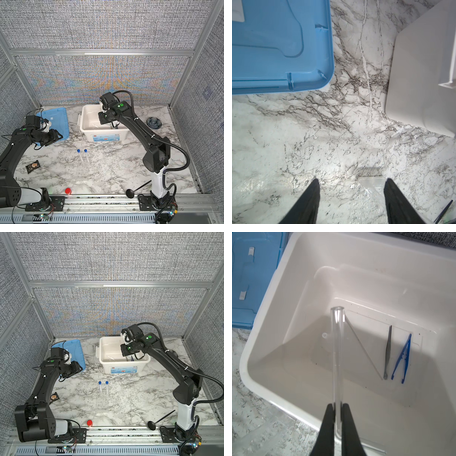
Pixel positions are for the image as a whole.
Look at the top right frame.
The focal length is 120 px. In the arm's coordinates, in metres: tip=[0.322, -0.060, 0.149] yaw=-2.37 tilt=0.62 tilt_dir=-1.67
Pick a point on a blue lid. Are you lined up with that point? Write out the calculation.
Blue lid: pixel (244, 48)
Where the gripper would land if lowered vertically: (310, 139)
Offset right in the image ~ -0.083 m
Offset up in the image ~ 0.127 m
Image right, in the arm's axes = (cos(yaw), sin(yaw)) = (cos(-2.37), sin(-2.37)) = (-0.717, -0.697)
Image up, in the arm's axes = (-sin(yaw), cos(yaw)) = (0.697, -0.717)
Move = offset right * image right + offset up * image up = -0.083 * (-0.717, -0.697) + 0.127 * (0.697, -0.717) = (0.148, -0.033) m
New position = tip + move = (0.322, -0.060) + (0.148, -0.033) = (0.470, -0.093) m
Length of the move = sqrt(0.148**2 + (-0.033)**2) = 0.152 m
Lined up (within 0.02 m)? 0.152 >= 0.02, so no
